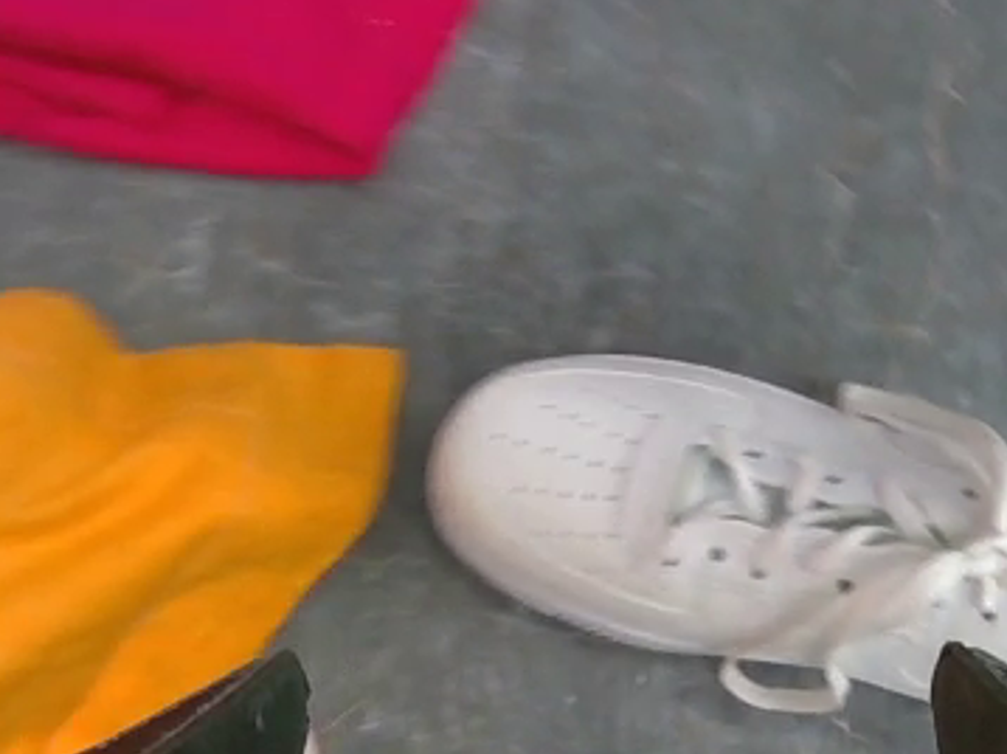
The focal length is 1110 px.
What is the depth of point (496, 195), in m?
0.417
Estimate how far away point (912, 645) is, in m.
0.311
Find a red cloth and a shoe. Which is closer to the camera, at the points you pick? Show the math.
Red cloth: at (234, 15), depth ≈ 39.4 cm
Shoe: at (659, 505), depth ≈ 32.9 cm
Depths: 32.9 < 39.4
Closer: shoe
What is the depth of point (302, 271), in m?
0.406
